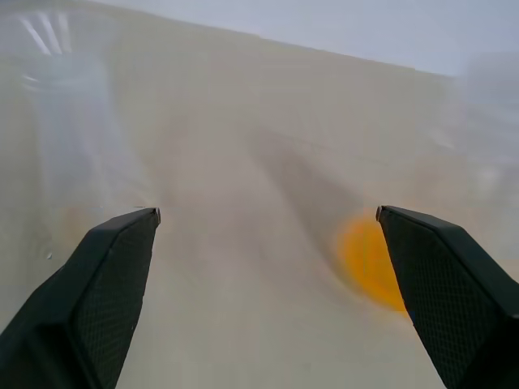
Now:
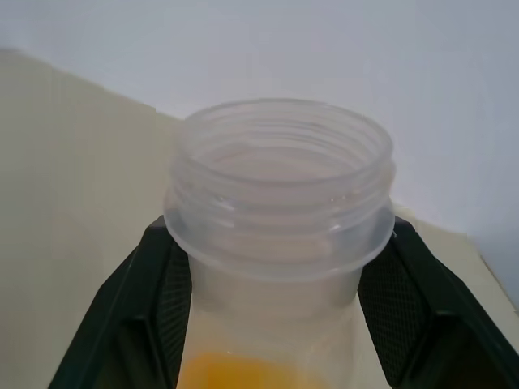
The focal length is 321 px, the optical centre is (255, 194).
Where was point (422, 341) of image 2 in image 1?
on the gripper
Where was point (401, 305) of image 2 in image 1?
on the gripper
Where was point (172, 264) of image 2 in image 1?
on the gripper
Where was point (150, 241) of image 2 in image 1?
on the gripper
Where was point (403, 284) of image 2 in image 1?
on the gripper
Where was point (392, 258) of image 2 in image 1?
on the gripper
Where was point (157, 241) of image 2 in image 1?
on the gripper
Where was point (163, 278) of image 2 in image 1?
on the gripper
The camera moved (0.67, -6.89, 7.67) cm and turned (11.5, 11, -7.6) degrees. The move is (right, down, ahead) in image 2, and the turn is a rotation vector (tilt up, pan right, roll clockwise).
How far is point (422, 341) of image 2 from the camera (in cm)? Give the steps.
Same point in image 1: it moves with the camera, so can't triangulate
Depth ≈ 6.0 cm
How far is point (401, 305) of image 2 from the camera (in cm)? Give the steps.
Same point in image 1: it moves with the camera, so can't triangulate
Depth ≈ 6.5 cm
